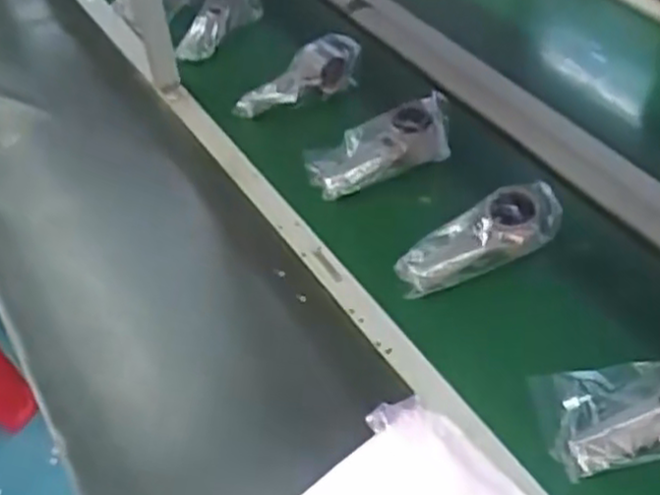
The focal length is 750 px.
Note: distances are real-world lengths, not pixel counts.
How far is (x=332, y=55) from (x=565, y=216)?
382 millimetres

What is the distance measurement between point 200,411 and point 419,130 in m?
0.414

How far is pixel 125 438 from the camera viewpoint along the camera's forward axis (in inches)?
35.18

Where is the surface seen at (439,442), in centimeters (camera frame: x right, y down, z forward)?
(9.3, 16.6, 62.9)

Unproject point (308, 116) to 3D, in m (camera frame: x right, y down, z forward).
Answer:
(-0.028, -0.170, 0.975)

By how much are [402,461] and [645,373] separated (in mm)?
245

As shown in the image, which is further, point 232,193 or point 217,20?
point 217,20

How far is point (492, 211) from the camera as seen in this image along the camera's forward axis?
2.644 feet

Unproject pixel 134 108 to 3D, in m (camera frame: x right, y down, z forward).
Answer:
(-0.275, -0.195, 1.065)

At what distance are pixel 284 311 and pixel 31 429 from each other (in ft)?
2.759

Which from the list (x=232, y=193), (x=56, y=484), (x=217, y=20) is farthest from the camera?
(x=56, y=484)

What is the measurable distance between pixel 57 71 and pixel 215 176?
439 mm

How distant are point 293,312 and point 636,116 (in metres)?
0.889

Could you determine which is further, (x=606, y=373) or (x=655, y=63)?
(x=655, y=63)

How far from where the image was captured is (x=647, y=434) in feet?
2.057

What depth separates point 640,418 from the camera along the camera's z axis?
628 mm

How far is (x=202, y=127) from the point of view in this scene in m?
0.973

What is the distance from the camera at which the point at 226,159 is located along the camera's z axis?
3.039 ft

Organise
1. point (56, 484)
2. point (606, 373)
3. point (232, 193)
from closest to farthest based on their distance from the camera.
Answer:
point (606, 373)
point (232, 193)
point (56, 484)

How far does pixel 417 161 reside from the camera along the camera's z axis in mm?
916

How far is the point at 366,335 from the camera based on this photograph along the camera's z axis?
0.755 meters

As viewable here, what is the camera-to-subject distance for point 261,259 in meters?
0.865

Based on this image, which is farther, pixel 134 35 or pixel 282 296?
pixel 134 35
